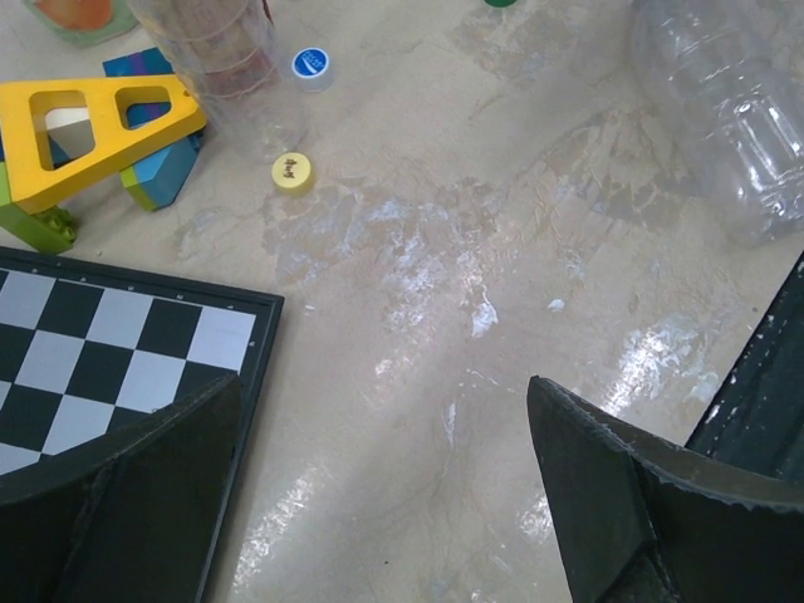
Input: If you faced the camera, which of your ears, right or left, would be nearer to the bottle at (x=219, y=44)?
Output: right
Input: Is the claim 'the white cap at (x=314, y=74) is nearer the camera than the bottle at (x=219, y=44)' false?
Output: yes
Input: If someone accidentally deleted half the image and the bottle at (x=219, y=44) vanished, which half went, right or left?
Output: left
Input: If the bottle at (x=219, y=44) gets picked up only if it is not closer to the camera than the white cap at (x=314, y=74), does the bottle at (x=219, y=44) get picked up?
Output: no
